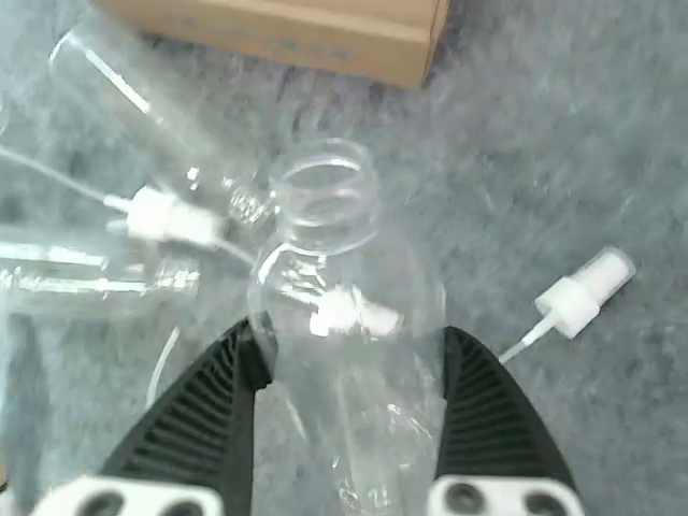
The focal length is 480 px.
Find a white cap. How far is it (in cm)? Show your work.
Position in the image: (572, 301)
Edge pixels: (550, 322), (623, 254)
Size in the image = sqrt((623 - 550)**2 + (322 - 254)**2) = 100 px
Physical size ~ 4.9 cm
Distance = focal length * physical size / size in the image = 480 * 4.9 / 100 = 23.5 cm
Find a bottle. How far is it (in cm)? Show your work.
Position in the image: (66, 278)
Edge pixels: (93, 316), (101, 242)
Size in the image = sqrt((101 - 93)**2 + (316 - 242)**2) = 74 px
Physical size ~ 3.8 cm
Distance = focal length * physical size / size in the image = 480 * 3.8 / 74 = 24.6 cm
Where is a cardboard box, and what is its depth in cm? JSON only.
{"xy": [381, 40], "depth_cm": 19.4}
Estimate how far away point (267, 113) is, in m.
0.25
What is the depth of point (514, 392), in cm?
10.3
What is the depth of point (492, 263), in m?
0.24
